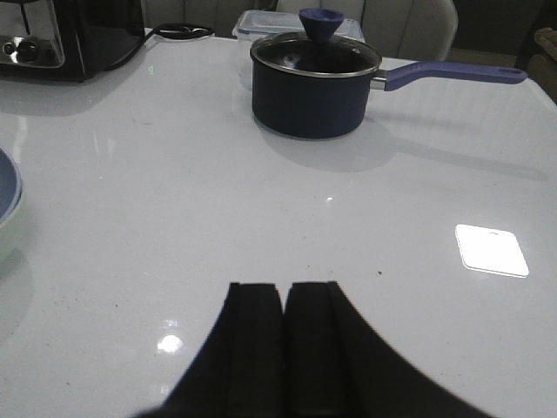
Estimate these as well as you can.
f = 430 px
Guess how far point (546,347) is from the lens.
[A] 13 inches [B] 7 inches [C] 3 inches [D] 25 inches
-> [A]
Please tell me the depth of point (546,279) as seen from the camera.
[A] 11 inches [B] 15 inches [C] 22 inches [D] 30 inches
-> [B]
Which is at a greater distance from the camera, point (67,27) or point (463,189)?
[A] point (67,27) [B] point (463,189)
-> [A]
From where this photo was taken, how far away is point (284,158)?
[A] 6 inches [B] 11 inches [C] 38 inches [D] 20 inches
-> [D]
